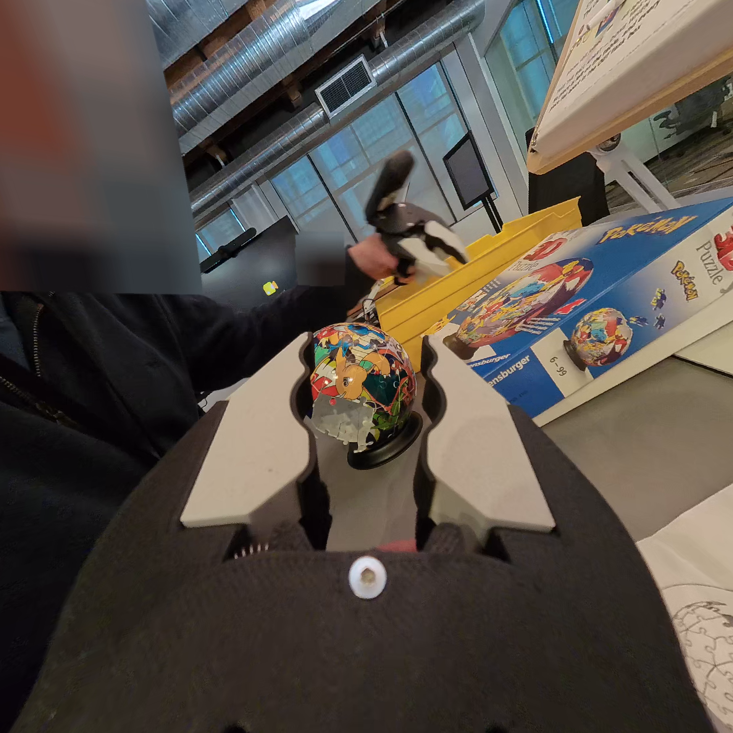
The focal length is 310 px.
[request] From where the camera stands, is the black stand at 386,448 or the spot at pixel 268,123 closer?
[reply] black stand at 386,448
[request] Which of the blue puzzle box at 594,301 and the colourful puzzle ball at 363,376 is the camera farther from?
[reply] colourful puzzle ball
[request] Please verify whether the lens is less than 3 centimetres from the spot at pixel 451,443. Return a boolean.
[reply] false
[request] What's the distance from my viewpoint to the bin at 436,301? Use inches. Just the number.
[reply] 16.2
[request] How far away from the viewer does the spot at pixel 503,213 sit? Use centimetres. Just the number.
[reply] 465.0
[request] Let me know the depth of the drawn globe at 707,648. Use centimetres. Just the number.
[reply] 9.4
